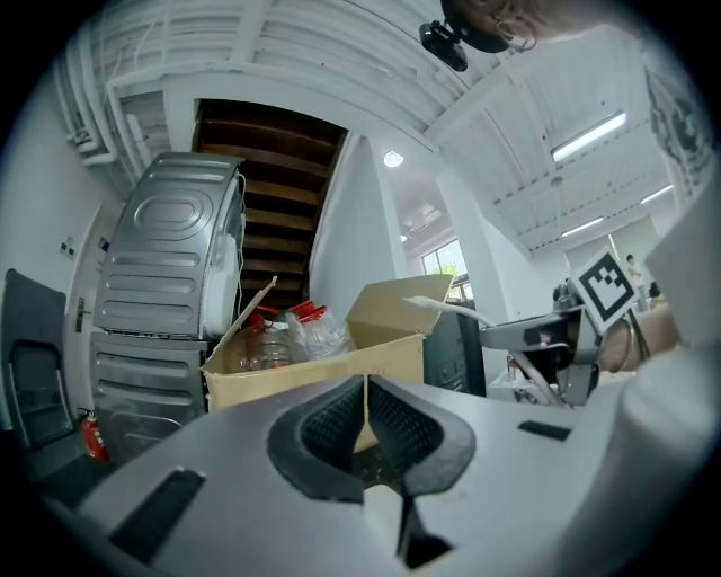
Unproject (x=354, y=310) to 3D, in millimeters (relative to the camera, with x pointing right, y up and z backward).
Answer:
(-41, -122, -918)

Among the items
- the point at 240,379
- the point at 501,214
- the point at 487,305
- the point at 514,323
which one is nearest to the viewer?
the point at 514,323

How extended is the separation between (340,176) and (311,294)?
5.022 ft

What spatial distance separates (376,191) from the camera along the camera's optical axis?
0.998 m

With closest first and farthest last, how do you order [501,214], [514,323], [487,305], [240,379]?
[514,323] < [240,379] < [487,305] < [501,214]

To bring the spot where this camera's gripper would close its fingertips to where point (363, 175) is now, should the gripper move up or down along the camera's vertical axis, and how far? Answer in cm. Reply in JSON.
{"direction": "up", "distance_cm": 92.2}

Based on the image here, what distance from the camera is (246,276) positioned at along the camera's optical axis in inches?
70.36

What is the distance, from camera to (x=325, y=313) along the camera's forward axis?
0.614 m

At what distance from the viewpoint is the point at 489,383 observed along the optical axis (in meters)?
1.031

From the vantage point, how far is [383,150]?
125.0 cm

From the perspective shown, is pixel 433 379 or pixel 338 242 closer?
pixel 433 379

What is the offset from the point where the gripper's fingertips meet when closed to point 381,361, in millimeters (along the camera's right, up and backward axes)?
(38, -121, -275)

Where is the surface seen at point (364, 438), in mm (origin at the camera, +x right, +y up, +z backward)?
(6, -370, -335)

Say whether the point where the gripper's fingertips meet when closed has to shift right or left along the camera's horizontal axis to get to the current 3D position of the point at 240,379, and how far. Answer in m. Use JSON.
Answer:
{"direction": "left", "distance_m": 0.231}

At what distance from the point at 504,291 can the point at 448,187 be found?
3.606 ft

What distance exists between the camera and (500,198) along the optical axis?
204.6 centimetres

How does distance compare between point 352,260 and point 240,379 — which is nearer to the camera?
point 240,379

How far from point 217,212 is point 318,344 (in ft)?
2.159

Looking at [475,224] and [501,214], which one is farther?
[501,214]

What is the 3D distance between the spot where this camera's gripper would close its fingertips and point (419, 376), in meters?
0.426

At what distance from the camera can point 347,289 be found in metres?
1.293

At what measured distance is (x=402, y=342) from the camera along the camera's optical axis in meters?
0.424

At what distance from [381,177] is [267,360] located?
3.946 feet

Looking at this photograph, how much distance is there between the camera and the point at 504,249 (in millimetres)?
3009

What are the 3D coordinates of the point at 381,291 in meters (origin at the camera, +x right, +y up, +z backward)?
(0.098, -0.015, -0.846)

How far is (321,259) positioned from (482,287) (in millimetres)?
1666

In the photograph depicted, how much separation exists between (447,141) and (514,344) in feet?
6.930
